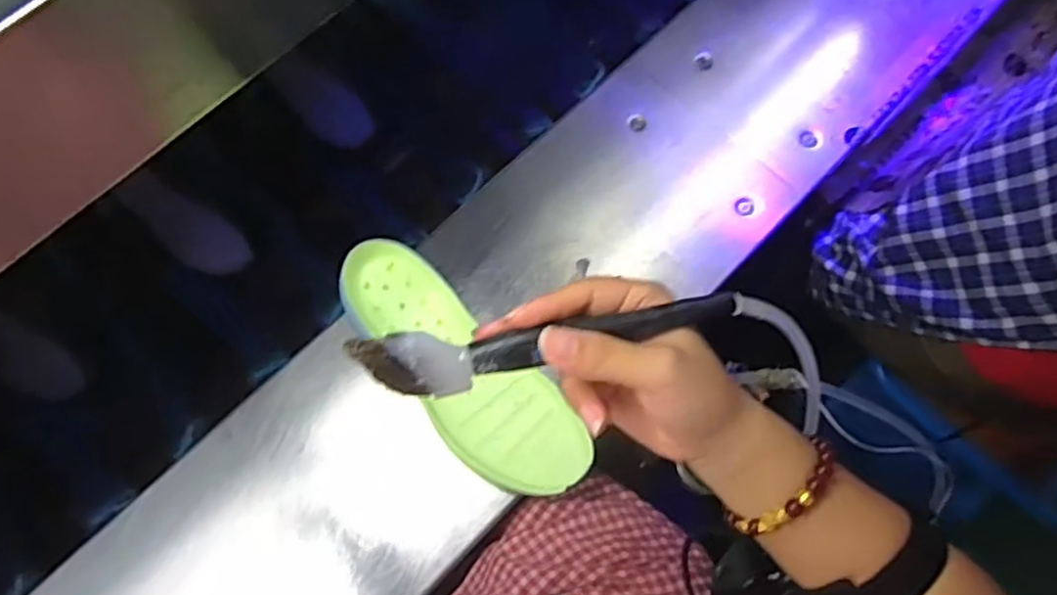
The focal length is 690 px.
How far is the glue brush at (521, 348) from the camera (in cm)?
30.7
